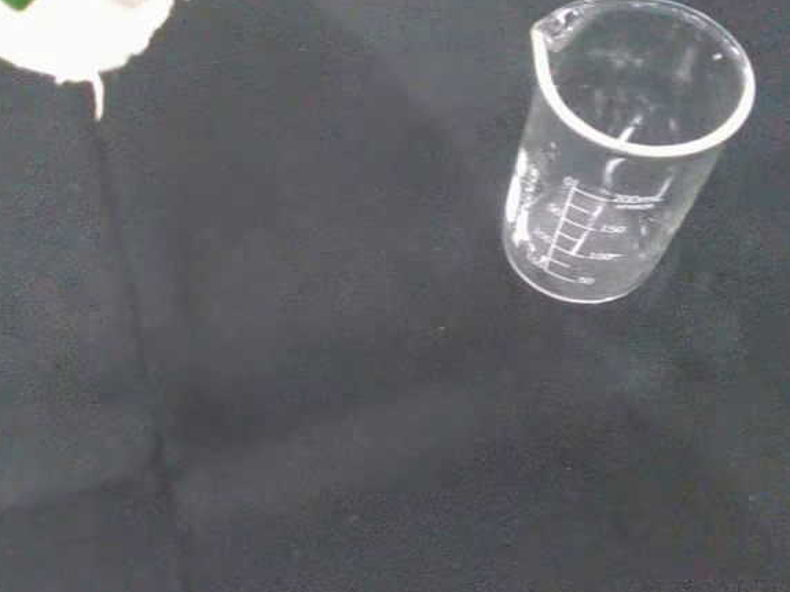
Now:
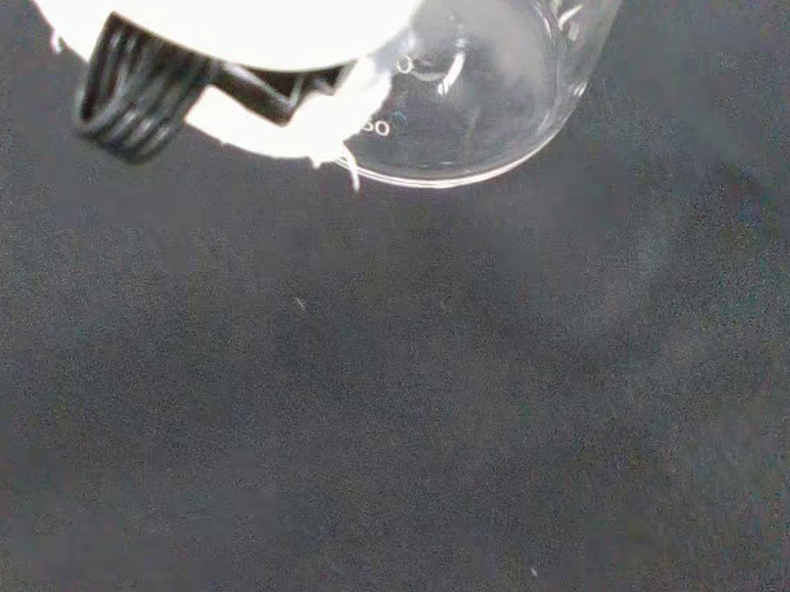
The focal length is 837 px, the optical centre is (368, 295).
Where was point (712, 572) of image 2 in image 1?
[671, 476]
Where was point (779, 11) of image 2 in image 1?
[736, 147]
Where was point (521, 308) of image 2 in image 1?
[566, 330]
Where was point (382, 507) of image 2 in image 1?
[487, 436]
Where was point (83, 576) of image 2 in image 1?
[331, 464]
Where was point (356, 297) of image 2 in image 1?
[470, 323]
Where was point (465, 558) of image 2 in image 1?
[533, 464]
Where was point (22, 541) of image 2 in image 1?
[299, 446]
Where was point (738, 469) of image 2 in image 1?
[690, 422]
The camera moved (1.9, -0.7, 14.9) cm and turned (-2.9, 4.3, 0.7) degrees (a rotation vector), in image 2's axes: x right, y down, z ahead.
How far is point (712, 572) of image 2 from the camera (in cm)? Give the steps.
Same point in image 1: (671, 476)
Lens distortion: small
Corrected for the turn = (671, 476) rotated by (2.9, -4.3, -0.7) degrees = (601, 425)
Shift in y = 425 - 572 = -147 px
Pixels from centre = 425 - 295 = 130 px
Depth = (focal length × move down - pixels from centre × move ahead) / shift = (837 × (-0.7) - 130 × 14.9) / (-147) = (-585.9 - 1937) / (-147) = -2522.9 / (-147) = 17.2 cm
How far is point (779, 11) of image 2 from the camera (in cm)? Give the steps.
Same point in image 1: (736, 147)
Lens distortion: small
Corrected for the turn = (736, 147) rotated by (2.9, -4.3, -0.7) degrees = (665, 104)
Shift in x = 665 - 779 = -114 px
Pixels from centre = 665 - 368 = 297 px
Depth = (focal length × move right - pixels from centre × move ahead) / shift = (837 × 1.9 - 297 × 14.9) / (-114) = (1590.3 - 4425.3) / (-114) = -2835 / (-114) = 24.9 cm
